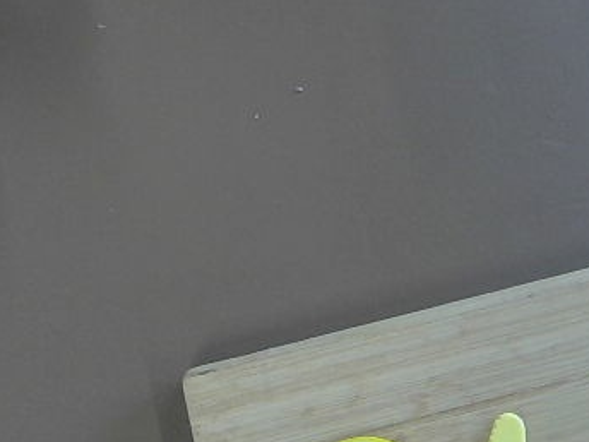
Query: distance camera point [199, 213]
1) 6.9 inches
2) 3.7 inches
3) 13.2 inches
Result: 3
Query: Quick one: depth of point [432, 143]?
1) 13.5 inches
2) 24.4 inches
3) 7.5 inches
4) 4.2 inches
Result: 1
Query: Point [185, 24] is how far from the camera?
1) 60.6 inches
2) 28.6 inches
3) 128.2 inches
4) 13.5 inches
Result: 4
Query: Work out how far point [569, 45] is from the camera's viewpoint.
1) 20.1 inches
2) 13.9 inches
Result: 2
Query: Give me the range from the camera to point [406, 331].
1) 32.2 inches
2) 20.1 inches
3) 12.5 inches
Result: 3
